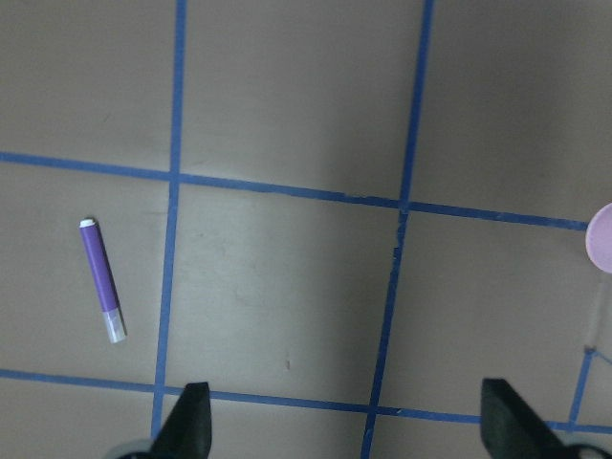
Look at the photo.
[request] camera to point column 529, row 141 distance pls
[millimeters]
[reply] 467 millimeters or so.
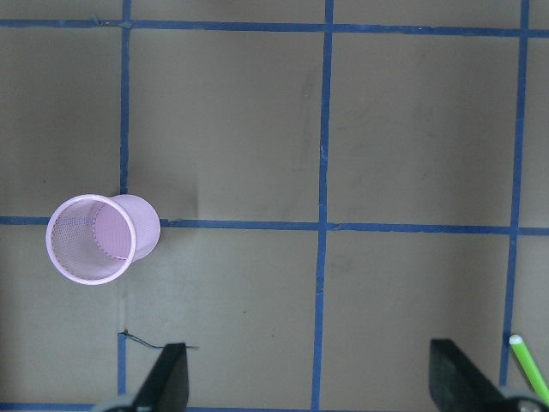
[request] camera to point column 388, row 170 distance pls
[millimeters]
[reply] 489 millimeters or so.
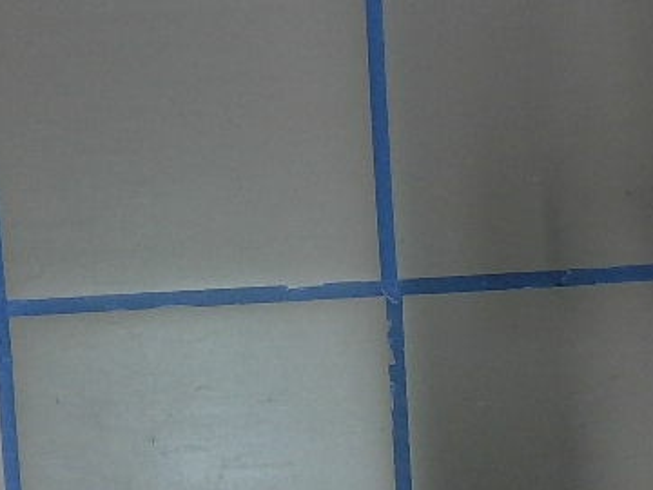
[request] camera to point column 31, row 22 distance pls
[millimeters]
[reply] 526 millimeters or so.
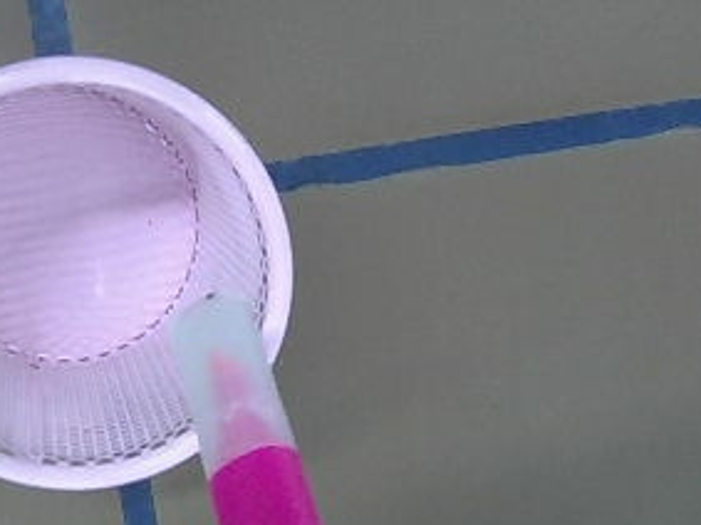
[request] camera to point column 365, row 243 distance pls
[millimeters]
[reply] 357 millimeters or so.
